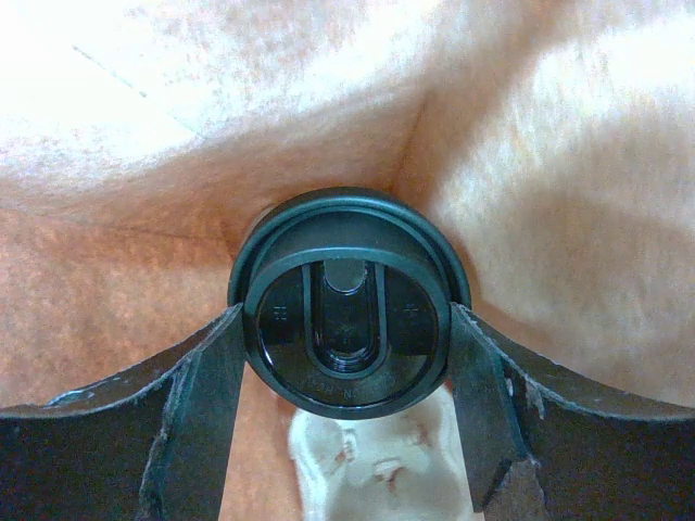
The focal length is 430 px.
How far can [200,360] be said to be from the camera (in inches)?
3.76

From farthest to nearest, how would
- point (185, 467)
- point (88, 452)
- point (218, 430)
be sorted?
point (218, 430)
point (185, 467)
point (88, 452)

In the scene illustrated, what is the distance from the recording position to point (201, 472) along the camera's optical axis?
0.094 m

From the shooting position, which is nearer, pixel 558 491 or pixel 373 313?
pixel 558 491

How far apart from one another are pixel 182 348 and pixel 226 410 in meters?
0.021

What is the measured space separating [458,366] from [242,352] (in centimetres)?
6.4

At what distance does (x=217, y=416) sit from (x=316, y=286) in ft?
0.181

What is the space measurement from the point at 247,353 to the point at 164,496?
0.210 feet

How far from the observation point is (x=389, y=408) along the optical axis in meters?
0.153

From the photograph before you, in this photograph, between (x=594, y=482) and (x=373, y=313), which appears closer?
(x=594, y=482)

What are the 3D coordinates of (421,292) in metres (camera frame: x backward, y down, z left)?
(-0.137, 0.010, -0.022)

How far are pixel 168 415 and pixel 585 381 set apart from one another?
8.0 centimetres

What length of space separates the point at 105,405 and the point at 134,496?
0.054 ft

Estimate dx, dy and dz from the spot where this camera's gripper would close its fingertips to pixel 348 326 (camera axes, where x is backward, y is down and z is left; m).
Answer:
(-0.001, 0.004, 0.000)

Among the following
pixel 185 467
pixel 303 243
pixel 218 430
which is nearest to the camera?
pixel 185 467

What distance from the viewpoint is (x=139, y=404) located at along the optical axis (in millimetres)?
70

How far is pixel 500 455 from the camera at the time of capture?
9.0 centimetres

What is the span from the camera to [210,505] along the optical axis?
9.9 centimetres

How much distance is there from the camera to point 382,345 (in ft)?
0.472

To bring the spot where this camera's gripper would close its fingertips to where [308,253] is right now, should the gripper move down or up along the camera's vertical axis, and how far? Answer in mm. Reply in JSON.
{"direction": "up", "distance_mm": 21}

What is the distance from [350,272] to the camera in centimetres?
14.7

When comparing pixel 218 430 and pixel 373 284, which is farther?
pixel 373 284

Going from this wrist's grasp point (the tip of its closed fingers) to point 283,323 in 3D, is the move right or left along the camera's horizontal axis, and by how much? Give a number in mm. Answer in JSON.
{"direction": "left", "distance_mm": 22}

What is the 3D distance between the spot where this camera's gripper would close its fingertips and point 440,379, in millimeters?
40

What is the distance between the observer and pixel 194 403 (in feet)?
0.293

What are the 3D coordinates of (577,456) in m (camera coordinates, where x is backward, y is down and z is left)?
(-0.059, 0.027, -0.031)

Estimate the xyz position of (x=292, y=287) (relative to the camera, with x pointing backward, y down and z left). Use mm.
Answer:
(-142, 8, 20)
